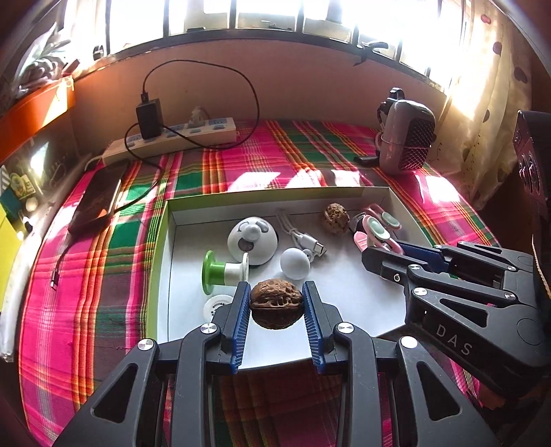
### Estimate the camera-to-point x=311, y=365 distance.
It's about 12.6 cm away.

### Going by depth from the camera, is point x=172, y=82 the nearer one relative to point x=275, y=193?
No.

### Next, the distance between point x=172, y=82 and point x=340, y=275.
My estimate is 46.0 cm.

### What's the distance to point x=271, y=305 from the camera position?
Point x=271, y=305 sits about 10.2 cm away.

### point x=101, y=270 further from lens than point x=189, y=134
No.

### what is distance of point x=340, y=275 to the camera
Point x=340, y=275 sits about 17.7 cm away.

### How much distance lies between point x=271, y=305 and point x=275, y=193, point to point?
About 11.9 cm.

